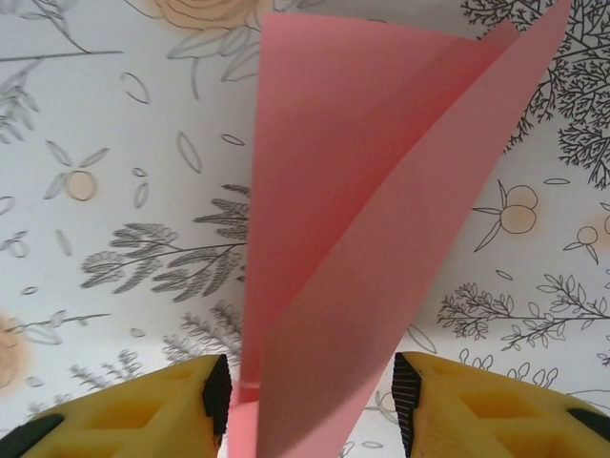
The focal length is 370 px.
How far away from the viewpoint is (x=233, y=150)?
112 mm

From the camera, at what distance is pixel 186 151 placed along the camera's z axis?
0.112m

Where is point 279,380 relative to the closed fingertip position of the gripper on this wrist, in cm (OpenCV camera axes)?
(-0.9, 0.8, 1.4)

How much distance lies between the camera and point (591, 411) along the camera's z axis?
0.203ft

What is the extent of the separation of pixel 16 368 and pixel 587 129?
0.194 meters

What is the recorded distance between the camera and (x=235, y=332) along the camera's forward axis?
4.62 inches

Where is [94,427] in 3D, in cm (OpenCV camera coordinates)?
(-3.5, 3.3, 6.1)

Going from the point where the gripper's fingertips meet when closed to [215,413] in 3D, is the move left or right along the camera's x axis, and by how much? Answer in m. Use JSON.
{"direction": "left", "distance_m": 0.022}

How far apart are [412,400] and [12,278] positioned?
0.123m

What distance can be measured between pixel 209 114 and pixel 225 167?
0.016m

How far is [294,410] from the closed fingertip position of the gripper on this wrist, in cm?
2.6

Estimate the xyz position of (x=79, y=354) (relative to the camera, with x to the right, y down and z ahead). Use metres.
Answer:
(-0.073, 0.040, 0.118)

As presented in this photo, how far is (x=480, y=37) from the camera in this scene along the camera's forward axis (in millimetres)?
109

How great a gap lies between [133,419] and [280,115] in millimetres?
84

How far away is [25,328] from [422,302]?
126mm

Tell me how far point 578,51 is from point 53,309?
179 mm

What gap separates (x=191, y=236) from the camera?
4.51 inches

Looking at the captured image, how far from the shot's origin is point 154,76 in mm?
110

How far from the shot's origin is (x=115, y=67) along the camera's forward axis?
0.110 m

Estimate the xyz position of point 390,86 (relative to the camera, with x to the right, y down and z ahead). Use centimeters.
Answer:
(2.4, -4.2, 10.8)

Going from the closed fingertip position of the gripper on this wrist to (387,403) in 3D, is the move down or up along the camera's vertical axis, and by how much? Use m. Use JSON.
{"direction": "down", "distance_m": 0.021}

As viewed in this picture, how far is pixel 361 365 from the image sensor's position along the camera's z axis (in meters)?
0.112
